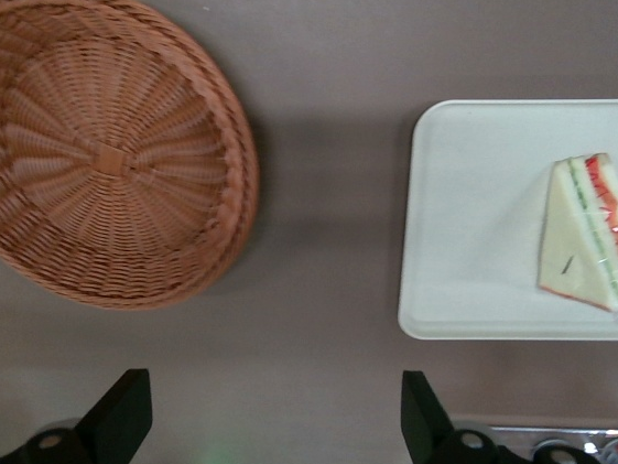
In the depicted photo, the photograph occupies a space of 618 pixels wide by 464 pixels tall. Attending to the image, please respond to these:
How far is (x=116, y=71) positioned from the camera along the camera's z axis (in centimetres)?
38.6

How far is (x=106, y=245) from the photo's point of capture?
456mm

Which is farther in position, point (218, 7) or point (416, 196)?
point (416, 196)

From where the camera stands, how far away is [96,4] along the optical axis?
326mm

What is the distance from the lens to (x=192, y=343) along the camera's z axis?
0.521 metres

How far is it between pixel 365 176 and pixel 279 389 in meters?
0.297

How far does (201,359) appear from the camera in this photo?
53.0 centimetres

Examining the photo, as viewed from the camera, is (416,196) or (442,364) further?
(442,364)

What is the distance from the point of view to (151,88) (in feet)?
1.276

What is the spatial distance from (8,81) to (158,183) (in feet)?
0.512

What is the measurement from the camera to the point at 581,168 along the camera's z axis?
0.406 m

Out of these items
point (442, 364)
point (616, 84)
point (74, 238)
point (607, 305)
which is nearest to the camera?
point (607, 305)

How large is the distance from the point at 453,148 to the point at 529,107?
7.5 cm

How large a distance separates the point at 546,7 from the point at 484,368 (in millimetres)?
391

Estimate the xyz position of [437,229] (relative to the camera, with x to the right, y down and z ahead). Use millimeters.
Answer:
(135, -2, 446)

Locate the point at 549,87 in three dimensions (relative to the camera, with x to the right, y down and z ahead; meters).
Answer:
(0.219, -0.131, 0.387)

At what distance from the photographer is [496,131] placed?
0.404 metres

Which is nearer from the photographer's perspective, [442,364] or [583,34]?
[583,34]

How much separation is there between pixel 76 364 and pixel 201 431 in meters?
0.186

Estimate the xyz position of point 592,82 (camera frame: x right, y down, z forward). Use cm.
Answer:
(25.5, -13.5, 38.4)

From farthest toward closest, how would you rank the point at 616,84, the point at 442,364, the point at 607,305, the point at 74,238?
the point at 442,364
the point at 74,238
the point at 616,84
the point at 607,305

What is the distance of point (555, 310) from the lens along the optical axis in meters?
0.480

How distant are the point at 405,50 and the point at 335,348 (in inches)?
13.21
